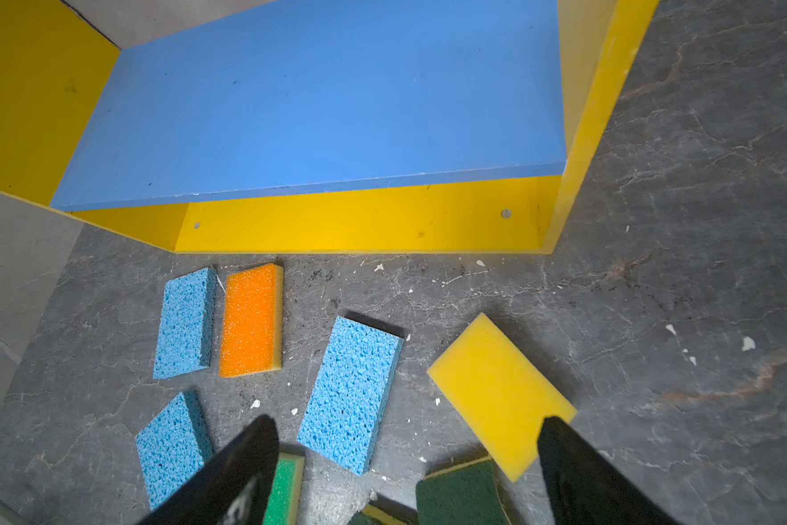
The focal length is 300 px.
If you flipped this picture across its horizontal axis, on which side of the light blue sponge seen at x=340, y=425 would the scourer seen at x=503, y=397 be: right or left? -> Right.
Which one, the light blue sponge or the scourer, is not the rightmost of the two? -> The light blue sponge.
